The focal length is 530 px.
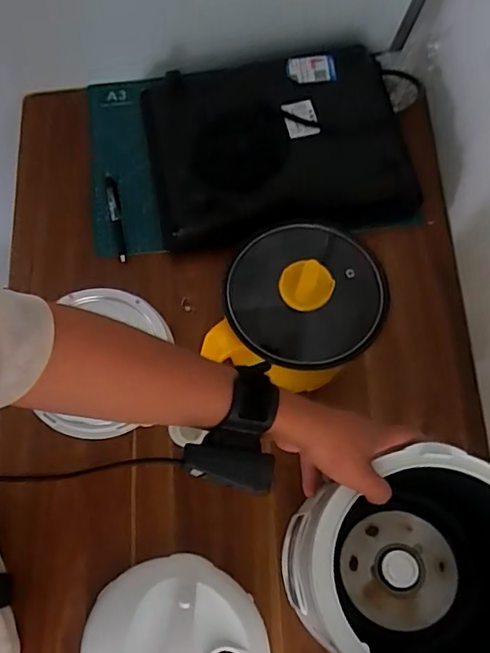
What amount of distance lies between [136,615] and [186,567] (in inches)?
2.93

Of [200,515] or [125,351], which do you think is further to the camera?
[200,515]

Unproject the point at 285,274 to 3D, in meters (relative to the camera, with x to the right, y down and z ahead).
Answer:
(0.037, -0.048, 0.576)

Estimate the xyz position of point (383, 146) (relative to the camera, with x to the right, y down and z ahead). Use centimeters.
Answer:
(16.5, -21.7, 74.8)

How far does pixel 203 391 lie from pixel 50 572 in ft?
1.207

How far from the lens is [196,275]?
0.756m

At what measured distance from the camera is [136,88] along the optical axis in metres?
0.860

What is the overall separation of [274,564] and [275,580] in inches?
0.65

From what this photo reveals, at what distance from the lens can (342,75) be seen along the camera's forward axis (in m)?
0.820

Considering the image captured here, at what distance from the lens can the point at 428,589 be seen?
0.522 meters

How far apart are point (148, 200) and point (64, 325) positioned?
438 millimetres

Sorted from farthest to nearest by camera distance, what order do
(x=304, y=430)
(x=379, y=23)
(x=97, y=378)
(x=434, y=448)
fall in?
(x=379, y=23) → (x=434, y=448) → (x=304, y=430) → (x=97, y=378)

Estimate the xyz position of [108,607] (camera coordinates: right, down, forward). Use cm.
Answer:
(-15.0, 31.3, 53.3)

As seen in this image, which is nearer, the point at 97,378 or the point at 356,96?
the point at 97,378

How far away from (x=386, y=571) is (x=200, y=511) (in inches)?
8.09

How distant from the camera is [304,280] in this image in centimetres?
56.4

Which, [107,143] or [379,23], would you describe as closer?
[107,143]

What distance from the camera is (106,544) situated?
576 mm

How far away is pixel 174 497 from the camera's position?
60.0 centimetres

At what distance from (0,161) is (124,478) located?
81.0 cm

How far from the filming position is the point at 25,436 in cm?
63.6

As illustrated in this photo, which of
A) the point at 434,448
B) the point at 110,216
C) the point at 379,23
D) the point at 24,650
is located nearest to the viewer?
the point at 434,448

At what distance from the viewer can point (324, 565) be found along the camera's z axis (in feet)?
1.442
